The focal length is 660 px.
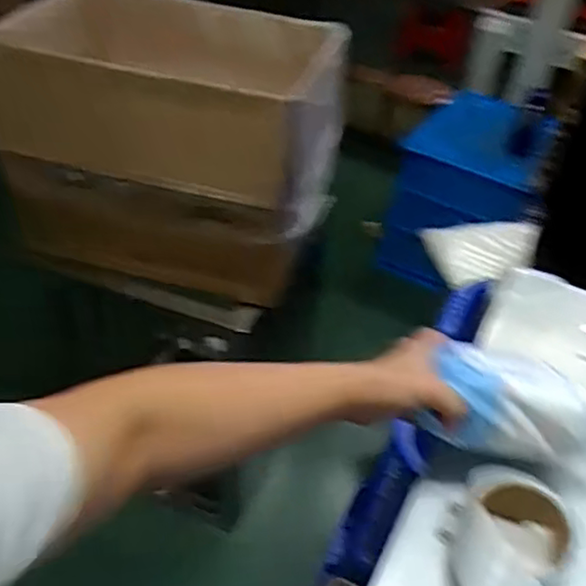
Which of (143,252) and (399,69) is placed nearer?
(143,252)

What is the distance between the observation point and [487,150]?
2087mm

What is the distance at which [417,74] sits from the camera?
8.957 ft

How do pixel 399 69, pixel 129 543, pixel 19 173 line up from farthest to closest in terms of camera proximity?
1. pixel 399 69
2. pixel 129 543
3. pixel 19 173

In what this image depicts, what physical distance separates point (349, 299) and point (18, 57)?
124.5cm

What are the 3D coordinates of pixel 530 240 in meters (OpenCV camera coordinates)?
(0.559, -0.123, 1.559)

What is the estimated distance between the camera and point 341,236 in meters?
2.107

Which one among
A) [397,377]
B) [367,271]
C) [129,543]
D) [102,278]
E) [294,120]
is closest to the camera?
[397,377]

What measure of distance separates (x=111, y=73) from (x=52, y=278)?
4.137 feet

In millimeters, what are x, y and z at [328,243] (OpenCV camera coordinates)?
(110, -151, 2032)

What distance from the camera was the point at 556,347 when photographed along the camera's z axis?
2.533 ft

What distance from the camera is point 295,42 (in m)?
1.191

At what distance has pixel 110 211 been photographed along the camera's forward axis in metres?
1.100

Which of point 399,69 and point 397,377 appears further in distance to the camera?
point 399,69

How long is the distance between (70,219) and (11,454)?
2.849ft

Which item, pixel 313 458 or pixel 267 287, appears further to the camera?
pixel 313 458

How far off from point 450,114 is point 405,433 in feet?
5.260

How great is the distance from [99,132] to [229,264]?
0.293m

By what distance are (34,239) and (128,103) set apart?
0.389 meters

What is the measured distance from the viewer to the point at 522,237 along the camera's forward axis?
1562 mm

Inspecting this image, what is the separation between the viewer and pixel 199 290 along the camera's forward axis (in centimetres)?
118.3

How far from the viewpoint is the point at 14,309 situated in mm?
2093

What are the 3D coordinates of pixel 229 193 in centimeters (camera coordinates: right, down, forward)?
(-9.8, -15.2, 101.8)
